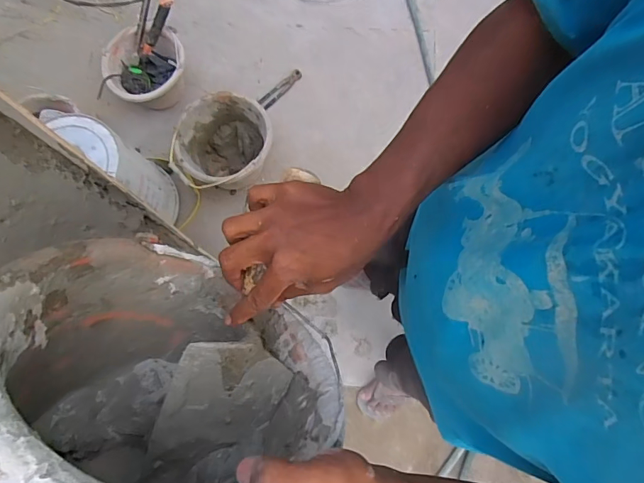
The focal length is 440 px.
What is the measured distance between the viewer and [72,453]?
37.0cm

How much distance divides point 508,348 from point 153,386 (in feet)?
1.030

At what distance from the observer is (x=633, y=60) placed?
0.194 meters

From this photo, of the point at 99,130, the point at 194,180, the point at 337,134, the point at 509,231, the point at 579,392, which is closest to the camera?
the point at 579,392

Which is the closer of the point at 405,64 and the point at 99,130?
the point at 99,130

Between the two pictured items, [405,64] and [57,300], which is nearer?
[57,300]

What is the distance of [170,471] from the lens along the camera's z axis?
0.401 m

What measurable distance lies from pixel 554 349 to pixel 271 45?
1436mm

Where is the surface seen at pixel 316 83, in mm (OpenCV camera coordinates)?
(-18, -525, 1452)

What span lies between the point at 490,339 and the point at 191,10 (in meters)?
1.539

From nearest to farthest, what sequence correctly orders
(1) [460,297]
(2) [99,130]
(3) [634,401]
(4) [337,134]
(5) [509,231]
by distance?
1. (3) [634,401]
2. (5) [509,231]
3. (1) [460,297]
4. (2) [99,130]
5. (4) [337,134]

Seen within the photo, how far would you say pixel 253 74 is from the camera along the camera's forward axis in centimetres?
143.4

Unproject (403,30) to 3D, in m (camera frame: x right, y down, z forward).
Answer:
(0.273, -0.701, 1.454)

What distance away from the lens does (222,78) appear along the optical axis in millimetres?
1448

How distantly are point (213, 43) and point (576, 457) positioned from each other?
1528mm

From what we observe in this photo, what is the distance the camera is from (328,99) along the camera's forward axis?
4.753ft

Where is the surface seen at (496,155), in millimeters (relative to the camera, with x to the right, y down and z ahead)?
(131, -64, 326)

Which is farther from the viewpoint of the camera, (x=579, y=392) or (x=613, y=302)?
(x=579, y=392)

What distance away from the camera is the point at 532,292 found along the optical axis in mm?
251

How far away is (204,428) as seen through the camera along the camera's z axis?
34.2 cm

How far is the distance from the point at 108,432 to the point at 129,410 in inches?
0.92

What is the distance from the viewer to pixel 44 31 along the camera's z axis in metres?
1.495

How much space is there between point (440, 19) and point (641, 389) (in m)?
1.447
